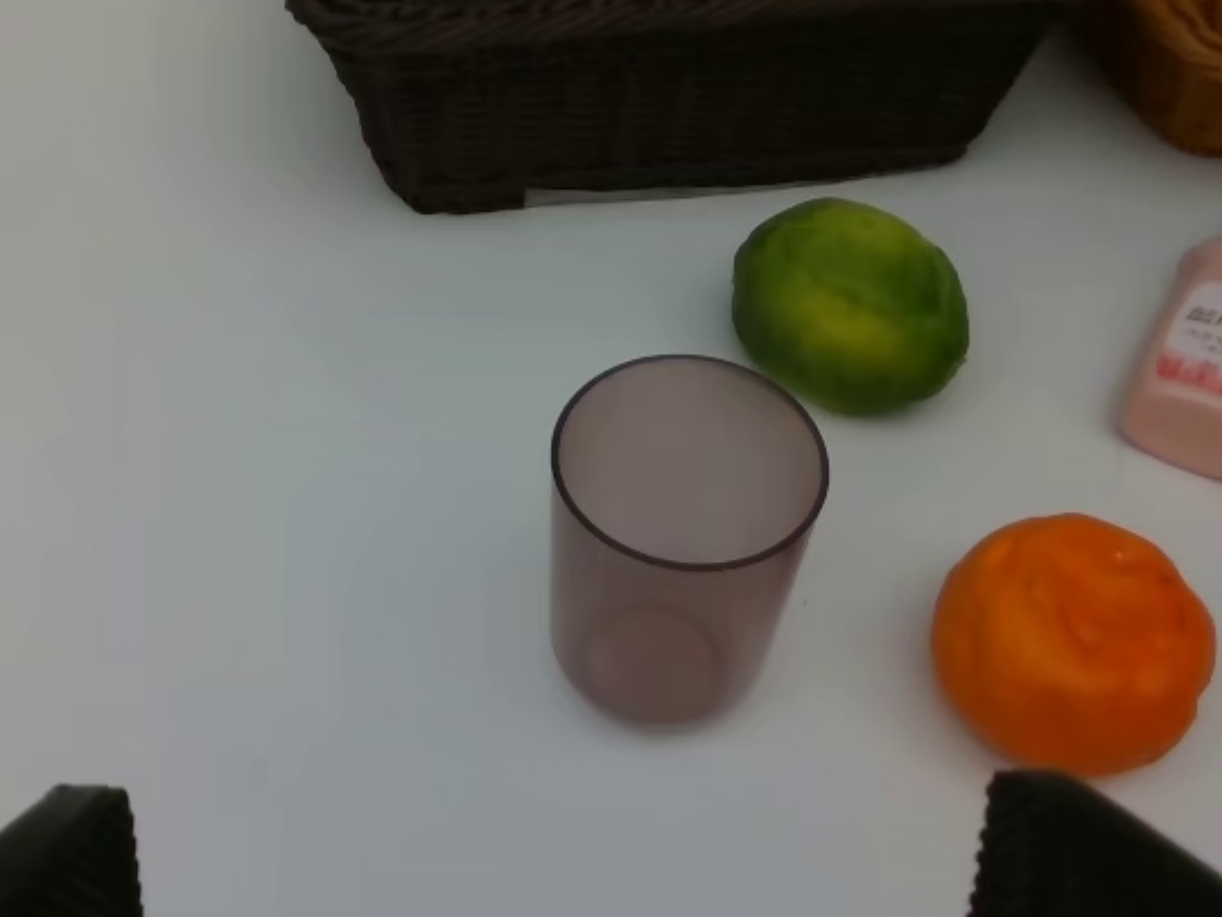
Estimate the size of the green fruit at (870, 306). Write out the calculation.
Real span ≈ 7.3 cm
Edges: (735, 306), (965, 306)
Apparent span = 965 - 735 = 230 px
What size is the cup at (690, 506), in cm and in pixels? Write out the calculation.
Real span ≈ 10.1 cm
Edges: (690, 355), (690, 721)
Apparent span = 721 - 355 = 366 px
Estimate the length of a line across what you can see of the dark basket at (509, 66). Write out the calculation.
Real span ≈ 23.8 cm
Edges: (339, 76), (1015, 76)
Apparent span = 1015 - 339 = 676 px
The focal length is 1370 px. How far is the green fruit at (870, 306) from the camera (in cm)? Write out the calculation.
Depth = focal length · real span / apparent span = 1370 · 7.3 / 230 = 43.5 cm
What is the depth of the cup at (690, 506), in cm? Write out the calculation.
Depth = focal length · real span / apparent span = 1370 · 10.1 / 366 = 37.8 cm
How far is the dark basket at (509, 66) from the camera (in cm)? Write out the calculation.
Depth = focal length · real span / apparent span = 1370 · 23.8 / 676 = 48.2 cm
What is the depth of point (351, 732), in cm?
38.6
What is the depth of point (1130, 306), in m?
0.50
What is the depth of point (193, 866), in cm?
36.1
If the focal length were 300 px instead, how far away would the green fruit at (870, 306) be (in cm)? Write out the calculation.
Depth = focal length · real span / apparent span = 300 · 7.3 / 230 = 9.5 cm
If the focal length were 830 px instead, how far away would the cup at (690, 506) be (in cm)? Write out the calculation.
Depth = focal length · real span / apparent span = 830 · 10.1 / 366 = 22.9 cm
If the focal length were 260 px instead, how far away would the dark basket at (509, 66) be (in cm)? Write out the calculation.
Depth = focal length · real span / apparent span = 260 · 23.8 / 676 = 9.2 cm
